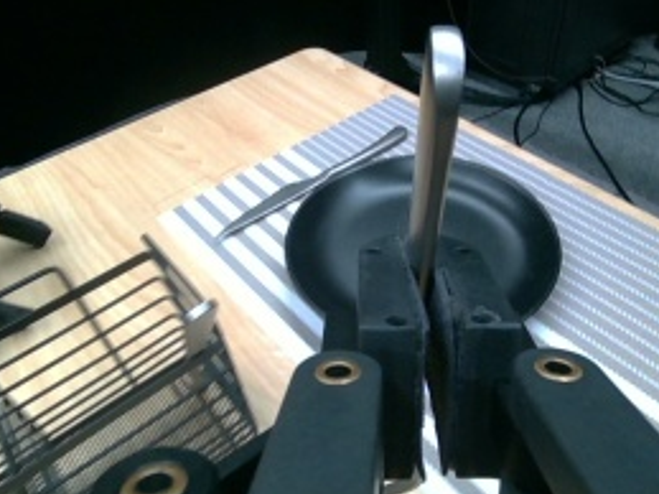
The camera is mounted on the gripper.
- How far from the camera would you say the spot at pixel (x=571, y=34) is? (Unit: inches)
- Around 62.8 inches.
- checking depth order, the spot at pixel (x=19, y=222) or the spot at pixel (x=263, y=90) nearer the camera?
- The spot at pixel (x=19, y=222).
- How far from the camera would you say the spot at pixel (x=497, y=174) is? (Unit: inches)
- Around 18.4 inches.
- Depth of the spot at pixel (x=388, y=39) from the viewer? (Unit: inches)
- Around 68.4 inches.
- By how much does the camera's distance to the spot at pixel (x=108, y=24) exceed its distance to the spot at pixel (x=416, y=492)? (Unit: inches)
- Around 41.1 inches.
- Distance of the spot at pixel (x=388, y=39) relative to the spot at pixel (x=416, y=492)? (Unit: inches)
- Around 64.4 inches.
